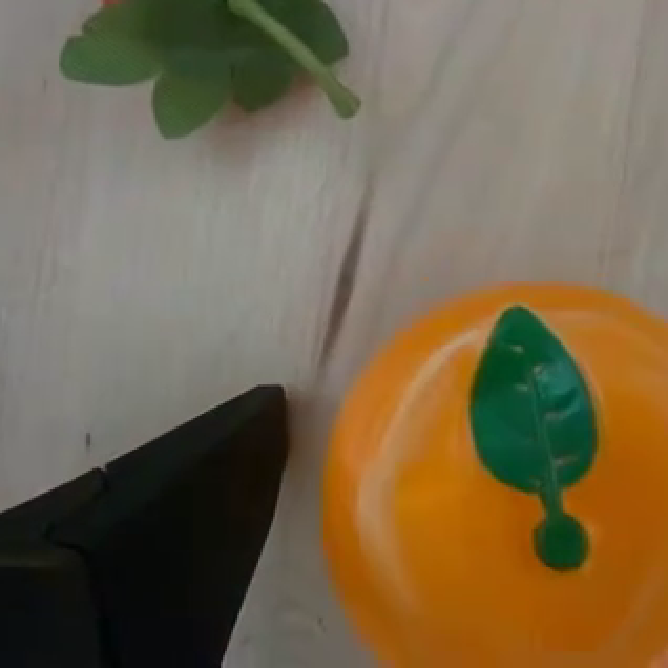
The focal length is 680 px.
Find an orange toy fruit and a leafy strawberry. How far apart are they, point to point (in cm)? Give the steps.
Orange toy fruit: pixel (545, 479), depth ≈ 7.8 cm
Leafy strawberry: pixel (211, 7), depth ≈ 8.6 cm
Difference across the image ≈ 7.1 cm
Depth difference = 8.6 - 7.8 = 0.8 cm
Total distance = √(difference across the image² + depth difference²) = √(7.1² + 0.8²) = 7.1 cm
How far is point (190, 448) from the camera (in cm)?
7.8
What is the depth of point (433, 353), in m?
0.083
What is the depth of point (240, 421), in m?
0.087
